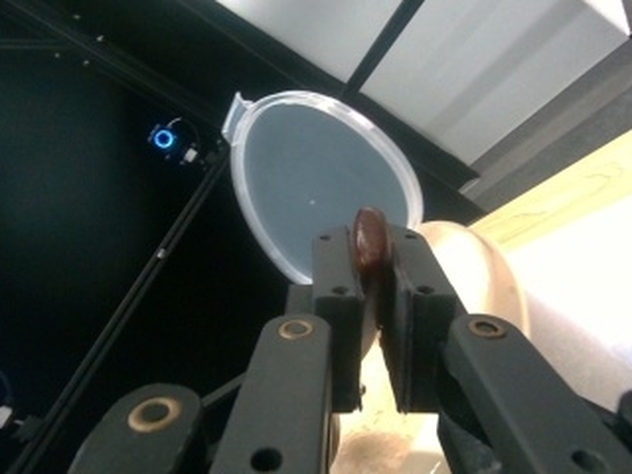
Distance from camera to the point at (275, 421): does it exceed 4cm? Yes
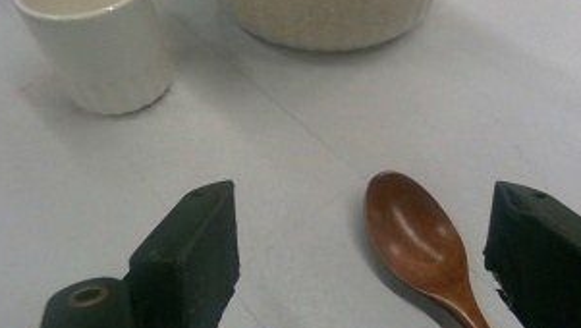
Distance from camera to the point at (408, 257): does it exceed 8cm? Yes
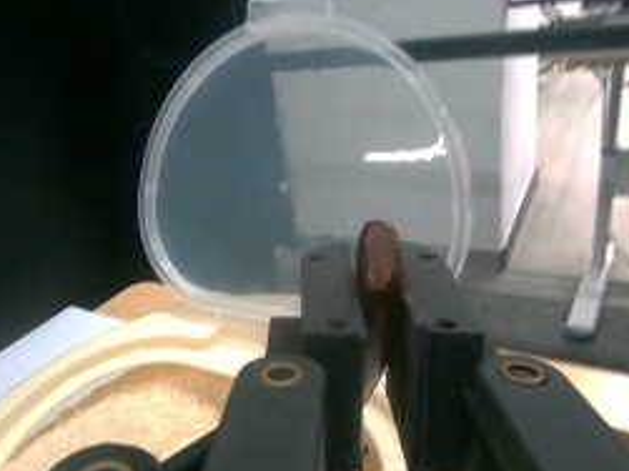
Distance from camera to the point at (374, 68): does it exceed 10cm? Yes
